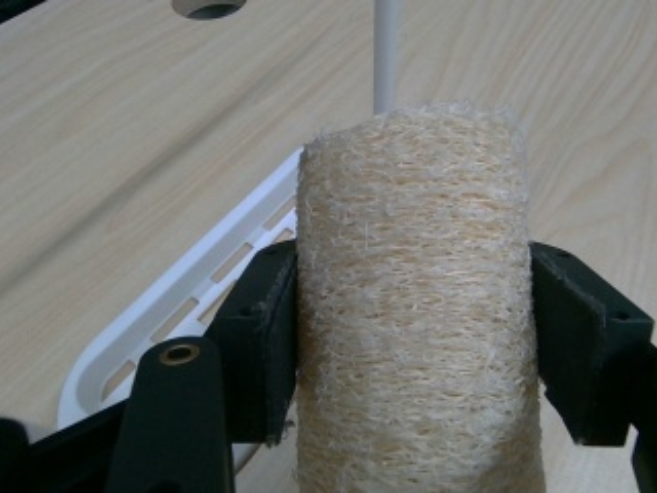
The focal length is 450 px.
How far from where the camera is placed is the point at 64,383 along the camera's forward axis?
0.173 meters

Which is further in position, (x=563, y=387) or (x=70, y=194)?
(x=70, y=194)

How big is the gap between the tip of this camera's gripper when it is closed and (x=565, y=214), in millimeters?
126

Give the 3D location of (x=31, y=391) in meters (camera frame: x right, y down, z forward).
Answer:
(-0.107, 0.053, 0.172)

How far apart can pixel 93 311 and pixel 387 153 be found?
6.45 inches

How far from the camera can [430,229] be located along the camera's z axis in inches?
2.56

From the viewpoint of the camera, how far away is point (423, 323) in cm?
6.3

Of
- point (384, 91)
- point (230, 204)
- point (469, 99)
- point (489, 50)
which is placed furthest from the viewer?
point (489, 50)

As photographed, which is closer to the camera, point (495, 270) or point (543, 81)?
point (495, 270)

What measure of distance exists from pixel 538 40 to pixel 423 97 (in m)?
0.096

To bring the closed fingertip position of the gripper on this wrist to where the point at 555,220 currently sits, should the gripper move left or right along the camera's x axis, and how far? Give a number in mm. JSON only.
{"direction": "right", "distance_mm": 84}

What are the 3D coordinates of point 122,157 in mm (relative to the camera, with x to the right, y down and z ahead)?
(-102, -45, 233)

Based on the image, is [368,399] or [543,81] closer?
[368,399]

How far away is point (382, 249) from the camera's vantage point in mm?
66

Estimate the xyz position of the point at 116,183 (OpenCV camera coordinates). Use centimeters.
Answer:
(-10.1, -3.0, 22.4)

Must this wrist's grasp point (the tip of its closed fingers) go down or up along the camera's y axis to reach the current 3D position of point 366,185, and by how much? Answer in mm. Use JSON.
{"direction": "up", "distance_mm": 17}

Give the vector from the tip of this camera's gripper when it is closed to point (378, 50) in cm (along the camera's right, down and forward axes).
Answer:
(-0.3, -7.6, 4.2)

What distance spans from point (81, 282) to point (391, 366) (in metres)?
0.173

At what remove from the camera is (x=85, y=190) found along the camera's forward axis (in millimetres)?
223

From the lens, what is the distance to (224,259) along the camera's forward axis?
0.633 feet

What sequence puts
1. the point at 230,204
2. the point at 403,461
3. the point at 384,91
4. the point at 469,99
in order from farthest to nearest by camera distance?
the point at 469,99, the point at 230,204, the point at 384,91, the point at 403,461

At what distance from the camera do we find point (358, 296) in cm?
6.7

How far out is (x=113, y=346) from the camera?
166mm

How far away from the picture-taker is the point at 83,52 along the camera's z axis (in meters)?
0.280

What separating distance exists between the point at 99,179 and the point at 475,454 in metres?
0.219

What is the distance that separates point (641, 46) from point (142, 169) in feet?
0.993

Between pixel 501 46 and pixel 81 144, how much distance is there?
0.245m
